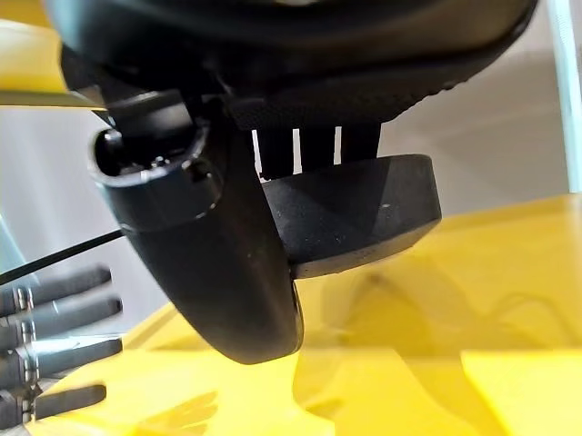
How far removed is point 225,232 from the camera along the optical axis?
60 mm

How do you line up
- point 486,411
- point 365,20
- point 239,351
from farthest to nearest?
point 486,411, point 239,351, point 365,20

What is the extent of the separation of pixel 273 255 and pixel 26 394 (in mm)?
196

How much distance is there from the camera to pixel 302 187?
3.83 inches

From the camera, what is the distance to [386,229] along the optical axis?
3.58 inches

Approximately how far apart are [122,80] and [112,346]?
0.192 metres

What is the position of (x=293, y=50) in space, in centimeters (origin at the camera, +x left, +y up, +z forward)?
(-0.1, 3.0, 4.7)

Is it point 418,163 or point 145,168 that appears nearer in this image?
point 145,168

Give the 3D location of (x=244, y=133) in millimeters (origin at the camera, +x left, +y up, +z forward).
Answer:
(11, 23, 68)

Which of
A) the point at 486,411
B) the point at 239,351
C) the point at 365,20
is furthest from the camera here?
the point at 486,411

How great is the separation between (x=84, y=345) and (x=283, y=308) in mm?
174

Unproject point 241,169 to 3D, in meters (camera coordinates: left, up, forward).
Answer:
(0.011, 0.013, 0.064)

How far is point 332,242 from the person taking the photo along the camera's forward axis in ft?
0.292

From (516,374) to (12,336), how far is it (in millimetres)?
307

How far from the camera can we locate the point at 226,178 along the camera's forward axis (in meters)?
0.059

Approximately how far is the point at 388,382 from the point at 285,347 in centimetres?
14.1

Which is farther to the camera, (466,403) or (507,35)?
(466,403)

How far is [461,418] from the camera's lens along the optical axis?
15.6 centimetres

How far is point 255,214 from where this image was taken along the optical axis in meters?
0.066

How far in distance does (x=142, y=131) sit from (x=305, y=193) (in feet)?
0.178

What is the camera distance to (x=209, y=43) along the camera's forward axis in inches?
1.78

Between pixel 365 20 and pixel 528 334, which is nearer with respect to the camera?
pixel 365 20

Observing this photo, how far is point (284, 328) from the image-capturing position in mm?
81
